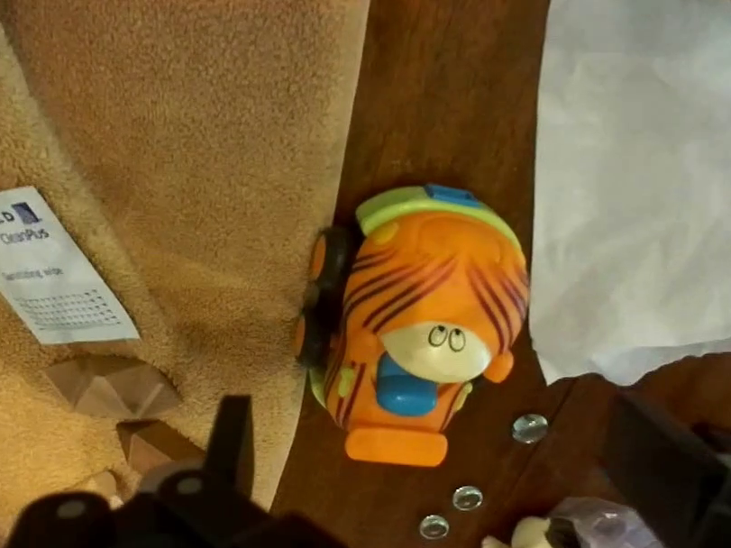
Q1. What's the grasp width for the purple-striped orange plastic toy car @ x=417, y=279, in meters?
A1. Roughly 0.099 m.

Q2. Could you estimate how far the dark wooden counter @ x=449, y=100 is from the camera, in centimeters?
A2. It's about 27.2 cm away.

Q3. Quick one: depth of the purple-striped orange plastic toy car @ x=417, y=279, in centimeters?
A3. Roughly 25.5 cm.

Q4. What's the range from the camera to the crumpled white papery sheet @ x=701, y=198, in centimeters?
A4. 29.1 cm from the camera.

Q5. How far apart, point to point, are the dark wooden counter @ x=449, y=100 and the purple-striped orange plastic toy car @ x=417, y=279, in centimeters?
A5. roughly 7.8 cm

